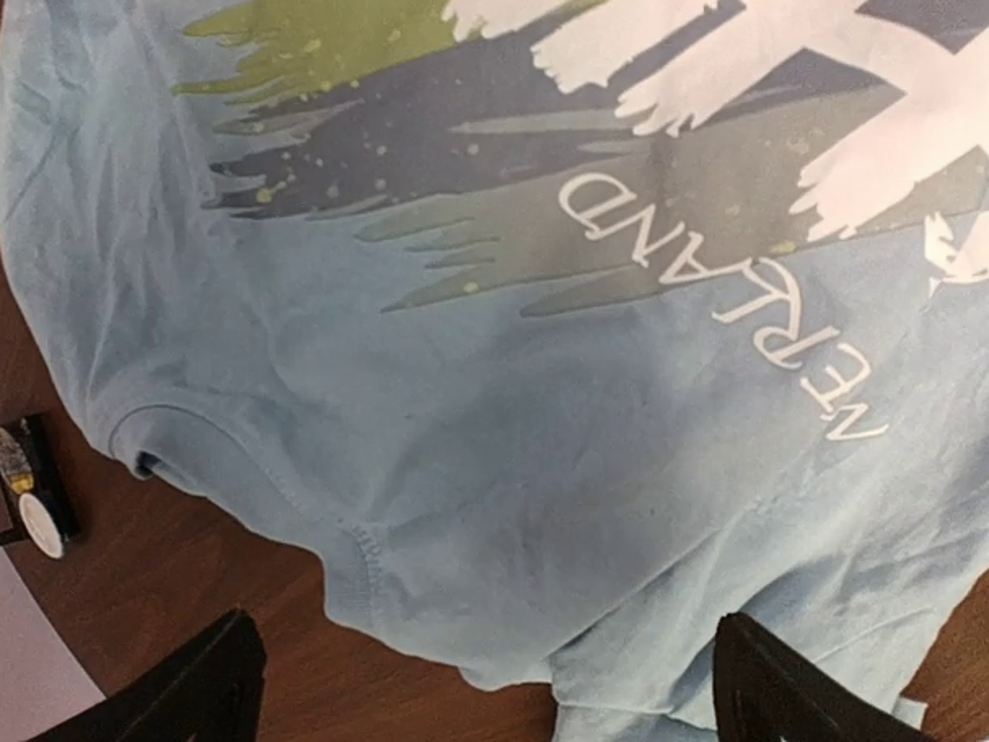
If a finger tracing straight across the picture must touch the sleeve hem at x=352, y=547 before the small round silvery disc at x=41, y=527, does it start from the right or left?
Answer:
right
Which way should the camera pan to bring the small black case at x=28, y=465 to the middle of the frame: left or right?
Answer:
left
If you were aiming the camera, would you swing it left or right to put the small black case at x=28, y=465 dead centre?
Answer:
left
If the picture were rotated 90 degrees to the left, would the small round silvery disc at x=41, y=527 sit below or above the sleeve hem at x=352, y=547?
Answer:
below
